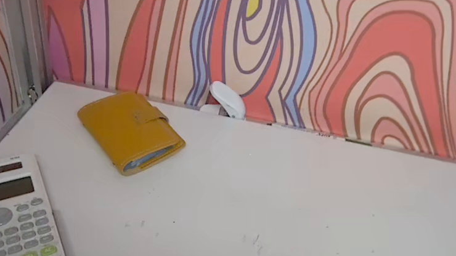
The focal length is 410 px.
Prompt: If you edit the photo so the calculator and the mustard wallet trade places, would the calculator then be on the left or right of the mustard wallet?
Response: right

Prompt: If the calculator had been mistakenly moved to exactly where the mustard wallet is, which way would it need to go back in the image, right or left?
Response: left

